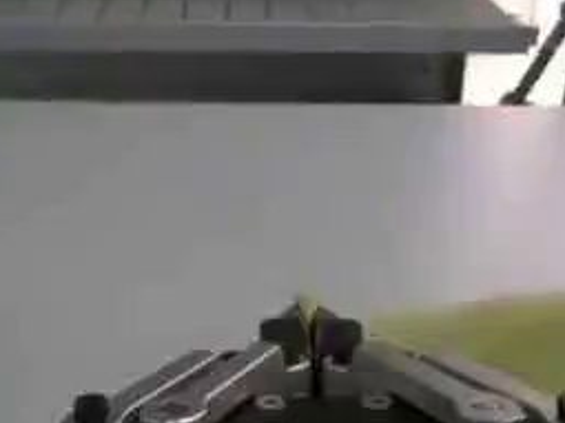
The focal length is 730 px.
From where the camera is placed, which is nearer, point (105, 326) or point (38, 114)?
point (105, 326)

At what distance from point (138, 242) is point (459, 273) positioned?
0.164m

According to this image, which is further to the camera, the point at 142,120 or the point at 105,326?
the point at 142,120

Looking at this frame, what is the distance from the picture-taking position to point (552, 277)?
37.0 cm

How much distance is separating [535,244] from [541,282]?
3.6 centimetres

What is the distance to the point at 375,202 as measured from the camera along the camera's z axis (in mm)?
427

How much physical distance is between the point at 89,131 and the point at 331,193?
17.8 cm

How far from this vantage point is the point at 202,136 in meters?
0.498

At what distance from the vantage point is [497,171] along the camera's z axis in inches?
18.42

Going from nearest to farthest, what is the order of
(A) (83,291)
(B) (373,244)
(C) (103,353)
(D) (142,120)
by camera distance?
(C) (103,353), (A) (83,291), (B) (373,244), (D) (142,120)

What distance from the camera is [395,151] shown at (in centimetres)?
48.8

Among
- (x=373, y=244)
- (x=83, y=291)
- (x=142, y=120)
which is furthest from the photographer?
(x=142, y=120)

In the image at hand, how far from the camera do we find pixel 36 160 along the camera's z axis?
0.458 meters

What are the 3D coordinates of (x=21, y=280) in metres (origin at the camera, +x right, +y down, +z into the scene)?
(-0.125, 0.032, 0.349)

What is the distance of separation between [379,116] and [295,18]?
0.497 meters

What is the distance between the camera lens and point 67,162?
0.457 metres

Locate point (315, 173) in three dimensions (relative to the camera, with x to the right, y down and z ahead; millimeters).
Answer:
(20, -24, 458)

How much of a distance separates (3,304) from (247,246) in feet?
0.398

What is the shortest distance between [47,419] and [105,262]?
10.3 cm

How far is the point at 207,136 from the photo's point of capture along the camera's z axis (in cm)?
49.8

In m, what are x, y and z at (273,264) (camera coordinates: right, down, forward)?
(-0.005, 0.026, 0.369)

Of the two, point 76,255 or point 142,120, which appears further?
point 142,120

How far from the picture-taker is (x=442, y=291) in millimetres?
357
